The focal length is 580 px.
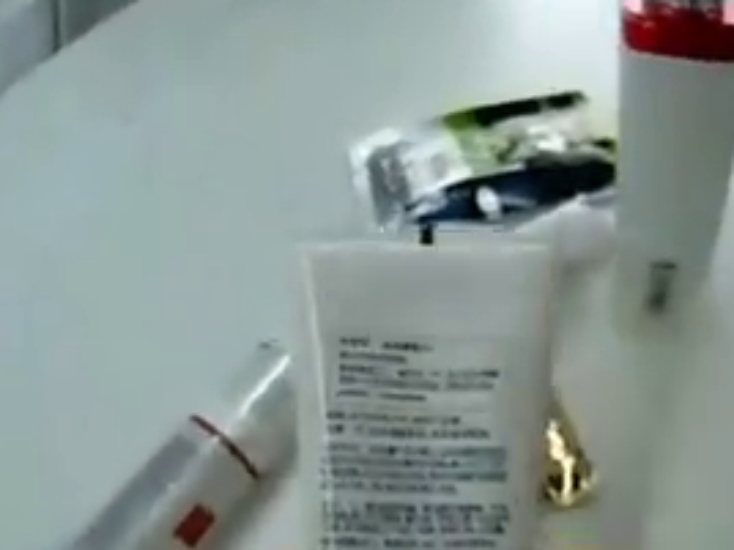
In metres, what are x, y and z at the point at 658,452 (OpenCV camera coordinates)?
(0.100, 0.060, 0.175)

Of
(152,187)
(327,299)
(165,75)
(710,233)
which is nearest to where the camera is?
(327,299)

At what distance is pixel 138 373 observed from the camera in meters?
0.26

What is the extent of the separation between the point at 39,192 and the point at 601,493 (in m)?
0.49

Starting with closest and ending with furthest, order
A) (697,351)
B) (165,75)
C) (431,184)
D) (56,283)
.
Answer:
(697,351) < (431,184) < (56,283) < (165,75)

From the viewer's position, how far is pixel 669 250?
0.577ft

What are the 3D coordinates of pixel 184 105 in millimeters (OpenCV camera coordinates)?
(-167, -156, 497)

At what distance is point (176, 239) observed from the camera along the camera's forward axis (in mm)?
335

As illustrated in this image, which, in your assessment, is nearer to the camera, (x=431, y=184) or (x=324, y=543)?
(x=324, y=543)

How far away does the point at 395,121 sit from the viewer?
1.229 ft

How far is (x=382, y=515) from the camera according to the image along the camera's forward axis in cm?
10.0

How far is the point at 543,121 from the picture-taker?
0.33 metres

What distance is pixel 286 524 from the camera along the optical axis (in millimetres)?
190

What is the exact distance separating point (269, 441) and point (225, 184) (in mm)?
209

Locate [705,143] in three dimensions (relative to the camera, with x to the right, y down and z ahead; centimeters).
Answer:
(9.8, -4.0, 14.6)

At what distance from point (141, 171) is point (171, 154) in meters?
0.03

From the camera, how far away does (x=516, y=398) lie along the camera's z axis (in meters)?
0.10

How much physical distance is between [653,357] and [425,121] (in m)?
0.21

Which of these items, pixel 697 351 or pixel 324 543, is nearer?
pixel 324 543

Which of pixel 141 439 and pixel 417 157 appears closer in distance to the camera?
pixel 141 439

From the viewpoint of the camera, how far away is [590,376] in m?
0.20

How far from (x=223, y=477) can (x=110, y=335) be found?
13.6 cm
